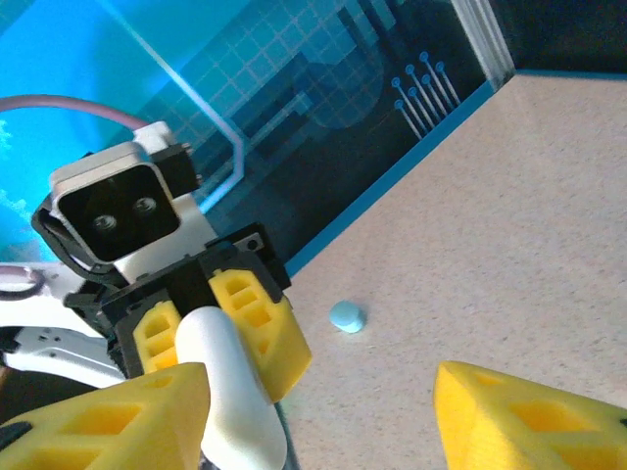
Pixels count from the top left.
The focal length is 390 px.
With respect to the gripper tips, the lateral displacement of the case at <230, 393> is 2.7 centimetres to the left.
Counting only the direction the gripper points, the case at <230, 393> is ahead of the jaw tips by 1.4 centimetres.
